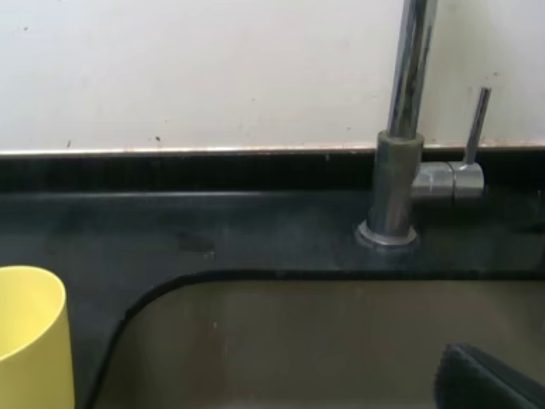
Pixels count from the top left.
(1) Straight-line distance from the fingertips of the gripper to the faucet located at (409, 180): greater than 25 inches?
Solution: No.
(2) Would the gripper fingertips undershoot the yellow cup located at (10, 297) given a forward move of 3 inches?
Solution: Yes.
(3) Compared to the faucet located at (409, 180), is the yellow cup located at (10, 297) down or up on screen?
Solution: Down.
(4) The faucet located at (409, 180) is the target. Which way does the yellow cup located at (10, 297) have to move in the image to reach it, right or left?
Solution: Right.
